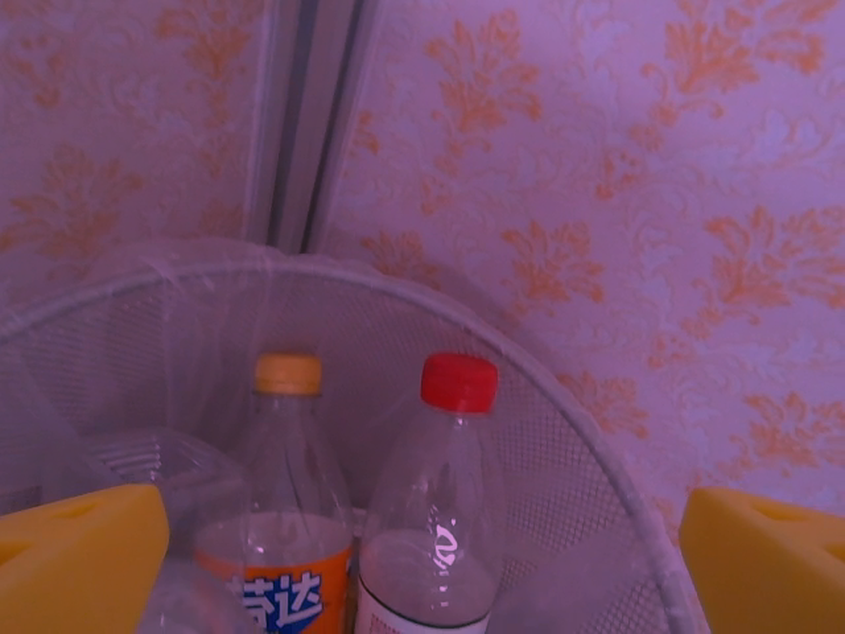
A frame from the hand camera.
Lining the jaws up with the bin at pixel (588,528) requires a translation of 6.6 cm to the right and 9.3 cm down.
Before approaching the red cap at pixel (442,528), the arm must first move 0.9 cm to the right and 10.2 cm down.
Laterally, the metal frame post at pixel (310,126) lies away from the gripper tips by 5.7 cm to the left.
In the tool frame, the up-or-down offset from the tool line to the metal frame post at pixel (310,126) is 4.6 cm up.
